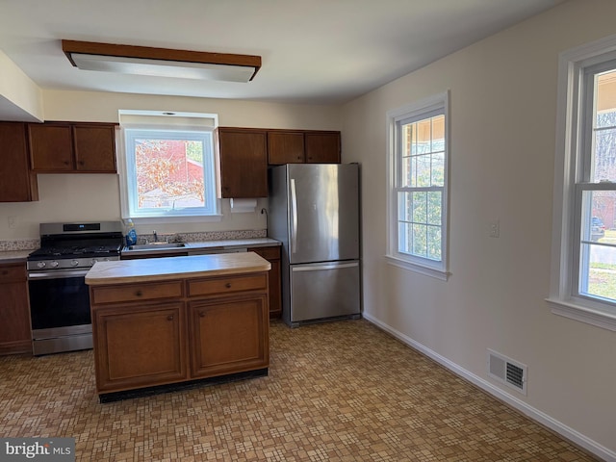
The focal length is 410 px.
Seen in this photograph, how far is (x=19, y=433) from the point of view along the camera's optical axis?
2463 mm

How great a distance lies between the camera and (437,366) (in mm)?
3314

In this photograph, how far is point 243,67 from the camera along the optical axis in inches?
122

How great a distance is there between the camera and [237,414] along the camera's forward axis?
8.65 feet

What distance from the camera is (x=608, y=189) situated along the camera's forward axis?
2105 millimetres

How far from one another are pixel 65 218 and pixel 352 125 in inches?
125

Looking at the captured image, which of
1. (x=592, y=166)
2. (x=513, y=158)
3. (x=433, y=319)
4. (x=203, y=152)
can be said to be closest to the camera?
(x=592, y=166)

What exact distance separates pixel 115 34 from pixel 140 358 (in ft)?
6.89

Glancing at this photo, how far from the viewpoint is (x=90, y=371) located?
3344 millimetres

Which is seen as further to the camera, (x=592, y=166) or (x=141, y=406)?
(x=141, y=406)

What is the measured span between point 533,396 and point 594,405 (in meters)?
0.38

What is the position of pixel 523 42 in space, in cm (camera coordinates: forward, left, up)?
(249, -129, 113)

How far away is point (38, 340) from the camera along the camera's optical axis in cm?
365

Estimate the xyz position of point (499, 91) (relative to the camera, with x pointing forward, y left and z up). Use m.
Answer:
(2.68, -1.23, 0.90)

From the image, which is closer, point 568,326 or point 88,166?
point 568,326

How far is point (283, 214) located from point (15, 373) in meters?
2.66

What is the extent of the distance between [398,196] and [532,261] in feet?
5.13

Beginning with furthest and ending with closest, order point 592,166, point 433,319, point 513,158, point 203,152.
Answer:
point 203,152 > point 433,319 > point 513,158 > point 592,166

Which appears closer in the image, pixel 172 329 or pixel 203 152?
pixel 172 329

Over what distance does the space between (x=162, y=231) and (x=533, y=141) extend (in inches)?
143

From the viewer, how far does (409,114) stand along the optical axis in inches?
142

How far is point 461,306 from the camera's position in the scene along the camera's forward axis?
3.10 m

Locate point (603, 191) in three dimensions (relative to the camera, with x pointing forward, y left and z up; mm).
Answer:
(2152, -1532, 207)
